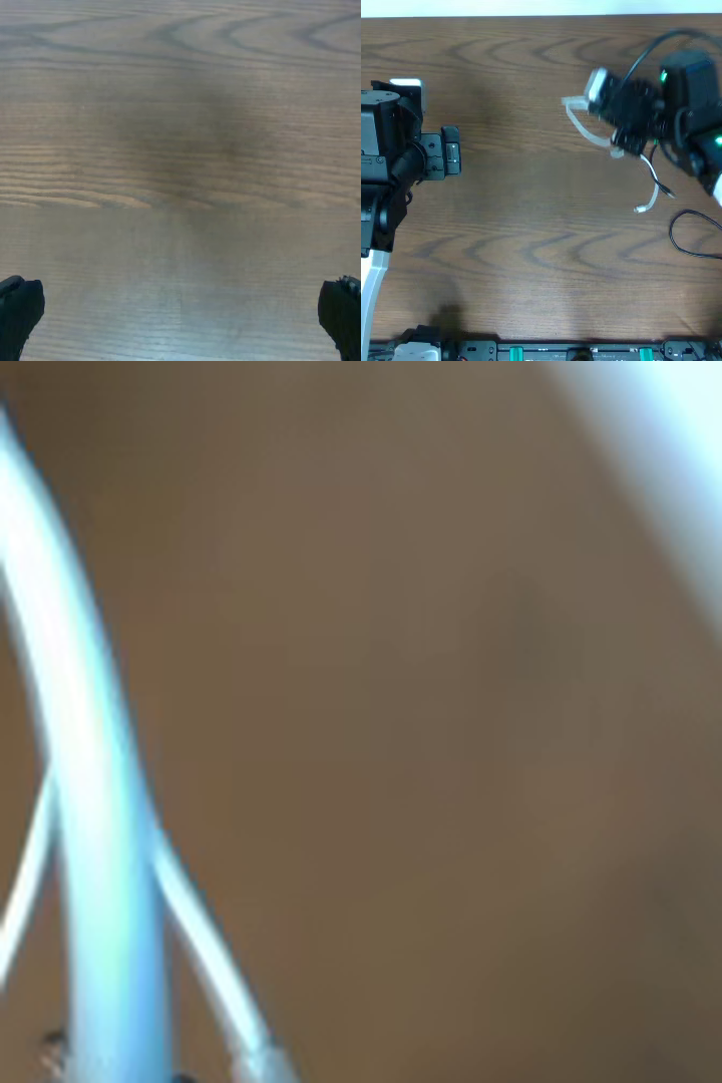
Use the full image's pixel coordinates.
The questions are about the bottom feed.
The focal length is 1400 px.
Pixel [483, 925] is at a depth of 42cm.
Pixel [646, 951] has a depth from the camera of 44cm.
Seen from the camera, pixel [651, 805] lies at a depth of 47cm.
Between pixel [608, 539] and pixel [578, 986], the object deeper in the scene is pixel [608, 539].
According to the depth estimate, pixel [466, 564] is 48cm from the camera.
